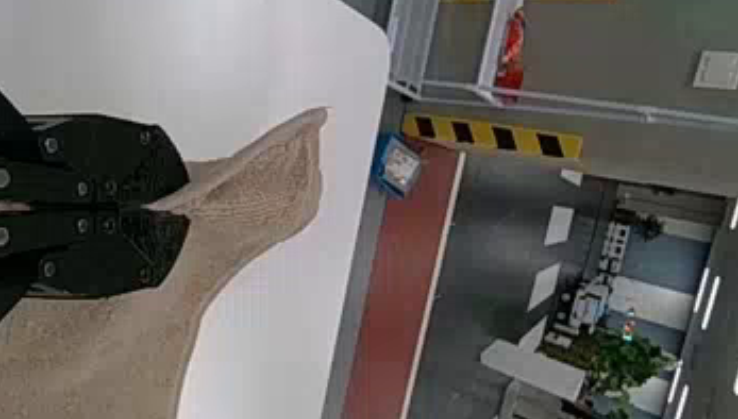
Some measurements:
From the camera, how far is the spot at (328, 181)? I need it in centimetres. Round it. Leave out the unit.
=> 47
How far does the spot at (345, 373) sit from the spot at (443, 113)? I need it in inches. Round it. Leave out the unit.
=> 56
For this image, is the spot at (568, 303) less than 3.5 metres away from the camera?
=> no
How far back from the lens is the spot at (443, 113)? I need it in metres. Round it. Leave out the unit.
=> 2.11
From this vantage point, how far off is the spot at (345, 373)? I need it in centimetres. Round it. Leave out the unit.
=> 242
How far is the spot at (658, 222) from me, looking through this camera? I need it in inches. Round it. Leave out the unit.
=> 479
